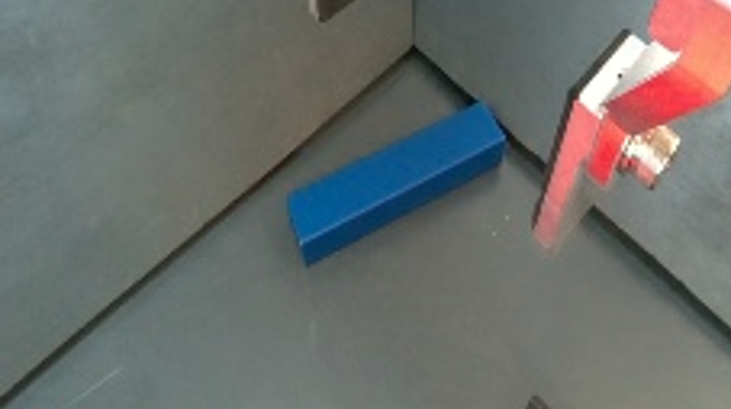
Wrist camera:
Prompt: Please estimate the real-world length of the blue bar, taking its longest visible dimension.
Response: 146 mm.

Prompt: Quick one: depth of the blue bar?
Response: 320 mm.

